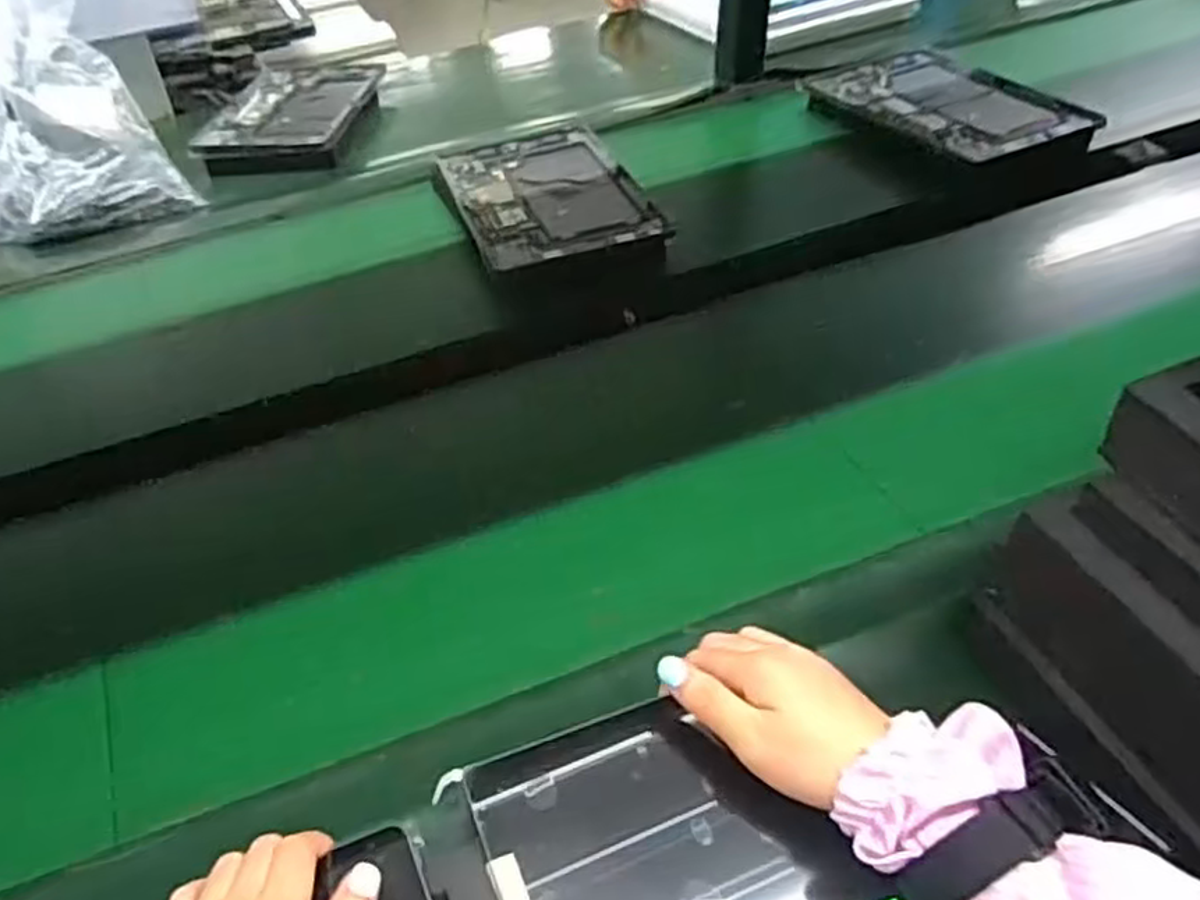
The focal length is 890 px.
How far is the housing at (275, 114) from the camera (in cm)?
109.6
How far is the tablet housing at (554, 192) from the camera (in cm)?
87.2
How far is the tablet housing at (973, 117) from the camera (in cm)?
93.6
